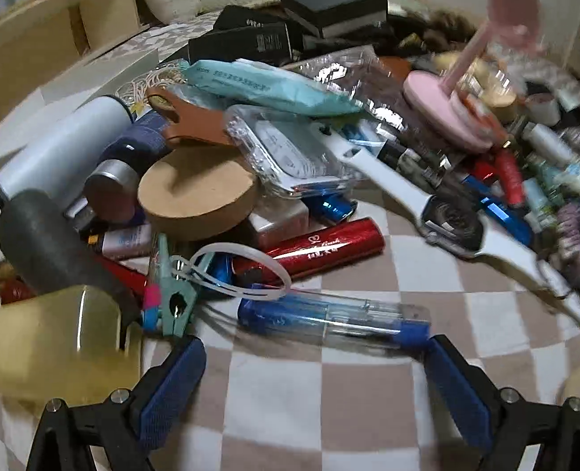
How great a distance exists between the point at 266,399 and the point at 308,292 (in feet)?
0.178

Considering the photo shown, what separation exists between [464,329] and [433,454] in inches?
2.45

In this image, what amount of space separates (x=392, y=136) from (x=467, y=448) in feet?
0.639

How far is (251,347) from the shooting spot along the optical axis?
111 millimetres

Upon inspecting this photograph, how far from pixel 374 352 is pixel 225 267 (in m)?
0.081

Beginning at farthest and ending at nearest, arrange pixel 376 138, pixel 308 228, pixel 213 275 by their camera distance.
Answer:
1. pixel 376 138
2. pixel 308 228
3. pixel 213 275

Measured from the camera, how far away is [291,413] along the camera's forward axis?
9.0cm

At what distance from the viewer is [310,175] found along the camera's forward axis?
15.4 centimetres

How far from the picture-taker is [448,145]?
0.585ft

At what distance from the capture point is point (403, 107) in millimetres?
184

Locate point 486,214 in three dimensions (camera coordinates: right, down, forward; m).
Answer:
(0.138, -0.018, 0.157)

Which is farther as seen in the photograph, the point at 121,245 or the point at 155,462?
the point at 121,245

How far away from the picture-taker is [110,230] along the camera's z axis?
0.150 m

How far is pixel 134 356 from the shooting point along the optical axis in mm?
97

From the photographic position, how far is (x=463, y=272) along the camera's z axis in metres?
0.130

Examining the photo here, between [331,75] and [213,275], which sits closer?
[213,275]

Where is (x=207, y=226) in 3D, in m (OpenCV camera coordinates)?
(-0.039, -0.005, 0.124)
